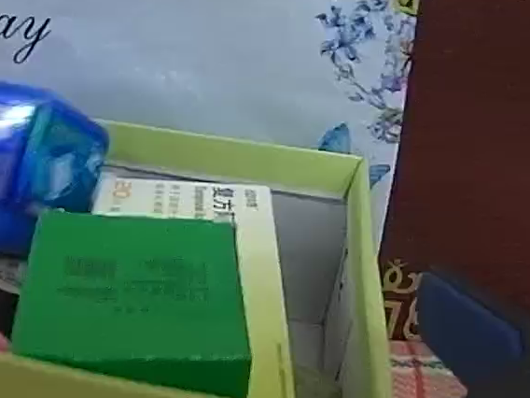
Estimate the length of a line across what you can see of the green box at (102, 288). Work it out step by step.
Physical span ~ 6.1 cm
Edges: (25, 275), (243, 313)
Apparent span = sqrt((243 - 25)**2 + (313 - 275)**2) = 221 px
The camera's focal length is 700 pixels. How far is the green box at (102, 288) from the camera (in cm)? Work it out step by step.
Depth = focal length * physical span / apparent span = 700 * 6.1 / 221 = 19.3 cm
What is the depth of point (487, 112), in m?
0.28
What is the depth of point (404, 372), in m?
0.28
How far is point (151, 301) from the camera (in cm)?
18.4
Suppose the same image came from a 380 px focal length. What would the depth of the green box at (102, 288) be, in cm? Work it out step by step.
Depth = focal length * physical span / apparent span = 380 * 6.1 / 221 = 10.5 cm
